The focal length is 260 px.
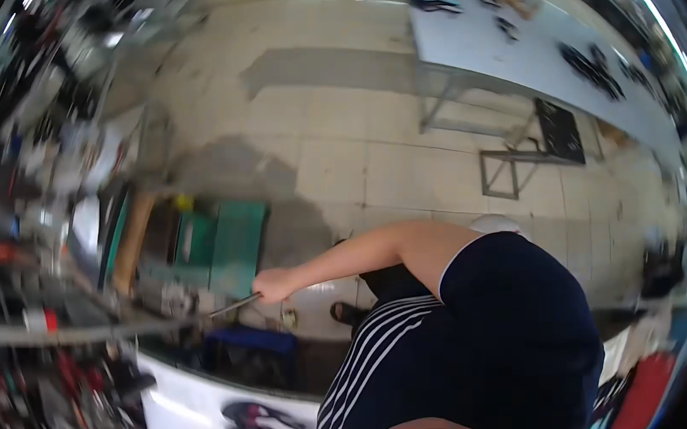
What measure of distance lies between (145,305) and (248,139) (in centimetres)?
126.8

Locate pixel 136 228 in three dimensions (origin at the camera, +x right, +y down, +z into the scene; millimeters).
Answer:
(-537, 48, 524)

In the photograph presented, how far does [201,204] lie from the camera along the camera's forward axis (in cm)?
126.5

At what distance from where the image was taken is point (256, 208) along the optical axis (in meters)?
1.27

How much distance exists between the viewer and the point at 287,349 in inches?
44.68

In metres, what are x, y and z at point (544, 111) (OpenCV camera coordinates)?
(0.887, -0.418, 0.817)

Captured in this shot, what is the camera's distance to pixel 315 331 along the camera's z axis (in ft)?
4.16

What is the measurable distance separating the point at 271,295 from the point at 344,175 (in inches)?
41.37

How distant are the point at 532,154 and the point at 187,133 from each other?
84.15 inches

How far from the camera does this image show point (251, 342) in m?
1.08

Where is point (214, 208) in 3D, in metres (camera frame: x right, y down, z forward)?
(-0.679, -0.022, 1.261)

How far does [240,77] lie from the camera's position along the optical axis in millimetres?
1640

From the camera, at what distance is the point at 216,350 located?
1.00m

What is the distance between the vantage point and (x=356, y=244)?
410 millimetres

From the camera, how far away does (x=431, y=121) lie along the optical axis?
1406mm
